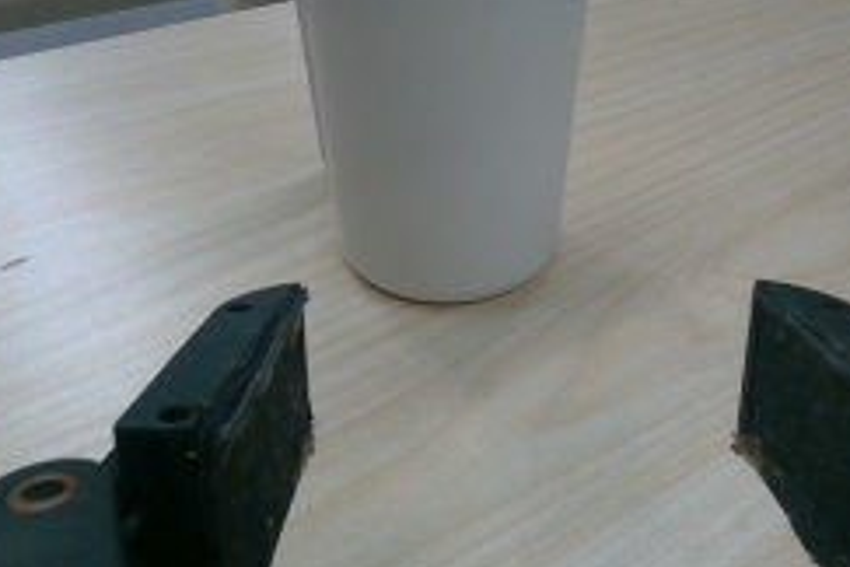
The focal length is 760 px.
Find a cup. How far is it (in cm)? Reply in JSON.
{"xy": [442, 89], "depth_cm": 18.0}
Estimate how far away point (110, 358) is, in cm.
20.6
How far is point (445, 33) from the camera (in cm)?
17.1
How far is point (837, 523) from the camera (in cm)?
7.9
